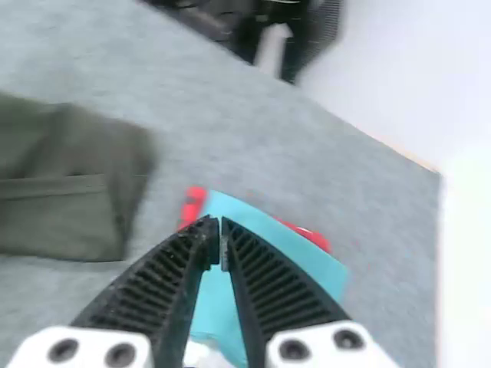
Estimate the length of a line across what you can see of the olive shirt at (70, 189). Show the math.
True span ≈ 14.5 cm
Edges: (64, 259), (78, 107)
Apparent span = sqrt((78 - 64)^2 + (259 - 107)^2) = 153 px
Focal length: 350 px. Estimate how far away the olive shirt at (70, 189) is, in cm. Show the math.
Distance from the camera = focal length * true span / apparent span = 350 * 14.5 / 153 = 33.2 cm
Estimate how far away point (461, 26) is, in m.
0.641
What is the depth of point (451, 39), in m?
0.651
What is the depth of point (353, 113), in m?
0.839
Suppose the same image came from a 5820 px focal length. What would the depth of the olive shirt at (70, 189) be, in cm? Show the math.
Distance from the camera = focal length * true span / apparent span = 5820 * 14.5 / 153 = 551.6 cm
